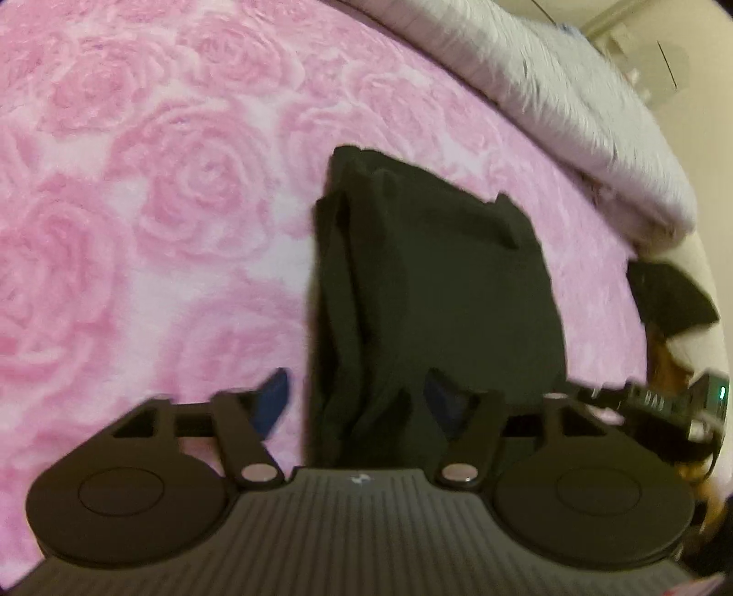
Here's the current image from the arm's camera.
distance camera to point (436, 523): 0.05 m
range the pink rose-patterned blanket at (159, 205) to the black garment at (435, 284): 0.17 m
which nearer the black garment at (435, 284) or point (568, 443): point (568, 443)
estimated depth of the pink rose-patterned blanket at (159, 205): 0.16 m
